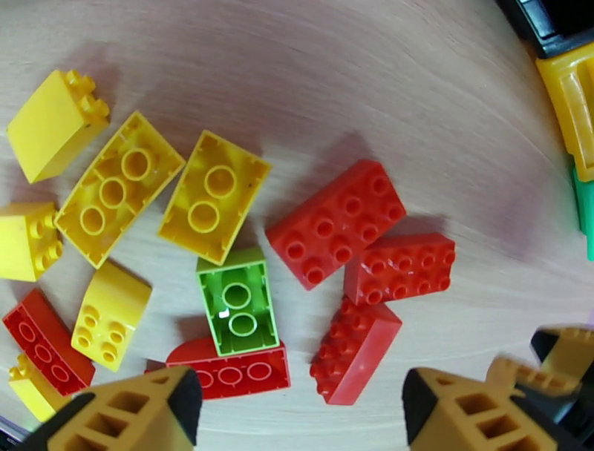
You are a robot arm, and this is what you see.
Q: If the camera swivels sideways, in which direction, left or right, does the big yellow lego at column 60, row 118 get centred before it is lost?
A: Left
Q: Which side edge of the image is the green plastic brick at column 236, row 290 not nearer to than the red lego at column 338, row 221, left or right?
A: Right
Q: In image pixel coordinates, with x growing rightward, does the green plastic brick at column 236, row 290 have a smaller x value than the big yellow lego at column 60, row 118?
A: No
Q: If a horizontal line swept up the image from its bottom edge, which would it touch first, the red lego at column 338, row 221 or the green plastic brick at column 236, row 290?
A: The green plastic brick
